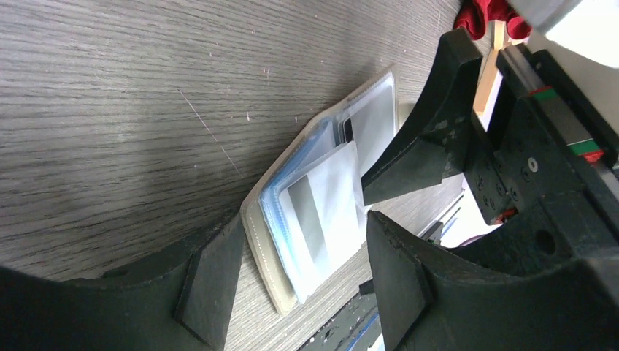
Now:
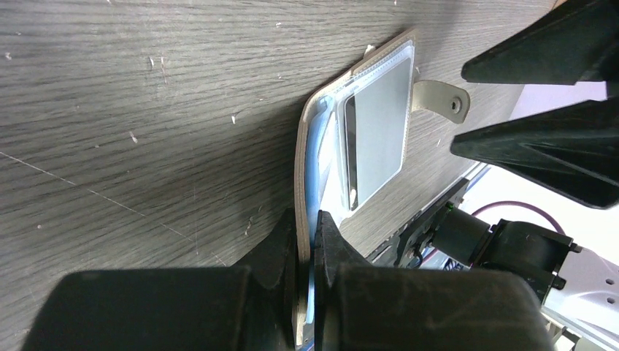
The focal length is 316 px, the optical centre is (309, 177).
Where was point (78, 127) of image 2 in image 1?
[226, 102]
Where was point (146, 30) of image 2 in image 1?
[264, 52]
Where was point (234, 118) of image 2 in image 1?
[296, 119]
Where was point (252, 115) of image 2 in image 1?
[305, 119]
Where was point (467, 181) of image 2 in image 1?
[441, 224]
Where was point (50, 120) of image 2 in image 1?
[216, 94]
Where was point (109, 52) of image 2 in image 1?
[247, 60]
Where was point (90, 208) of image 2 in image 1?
[219, 161]
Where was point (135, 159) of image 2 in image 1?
[246, 132]
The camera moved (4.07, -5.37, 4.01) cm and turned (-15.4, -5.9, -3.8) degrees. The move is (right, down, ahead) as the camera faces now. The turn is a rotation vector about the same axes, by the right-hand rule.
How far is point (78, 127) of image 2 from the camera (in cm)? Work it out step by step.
In image 1: (226, 102)
Lens distortion: small
Corrected for the turn = (226, 102) rotated by (15.4, 5.9, 3.8) degrees = (262, 2)
Disparity in x = 262 - 78 = 184 px
Pixels from centre = 262 - 309 = -47 px
Depth = (focal length * move right - pixels from centre * move ahead) / disparity = (316 * 4.07 - (-47) * 4.01) / 184 = (1286.12 - (-188.47)) / 184 = 1474.59 / 184 = 8.0 cm
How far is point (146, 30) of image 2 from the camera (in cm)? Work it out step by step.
In image 1: (264, 52)
Lens distortion: small
Corrected for the turn = (264, 52) rotated by (15.4, 5.9, 3.8) degrees = (305, -61)
Disparity in x = 305 - 146 = 159 px
Pixels from centre = 305 - 309 = -4 px
Depth = (focal length * move right - pixels from centre * move ahead) / disparity = (316 * 4.07 - (-4) * 4.01) / 159 = (1286.12 - (-16.04)) / 159 = 1302.16 / 159 = 8.2 cm
